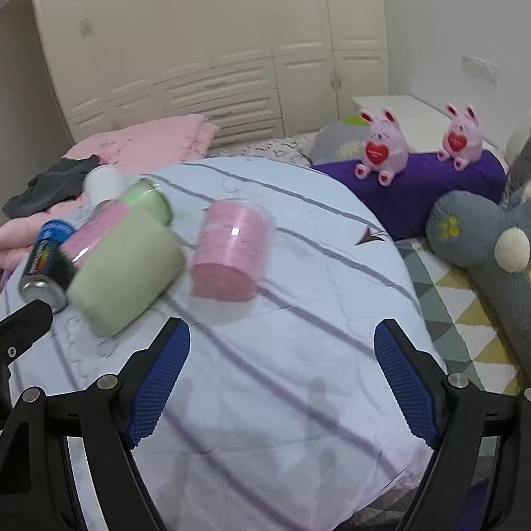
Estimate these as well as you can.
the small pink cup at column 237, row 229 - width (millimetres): 58
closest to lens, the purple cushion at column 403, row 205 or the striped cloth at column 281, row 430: striped cloth
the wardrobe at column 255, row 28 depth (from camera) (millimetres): 1457
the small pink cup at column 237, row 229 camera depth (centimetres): 23.3
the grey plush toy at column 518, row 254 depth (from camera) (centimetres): 43.3
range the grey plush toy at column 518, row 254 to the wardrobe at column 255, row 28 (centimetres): 183.6
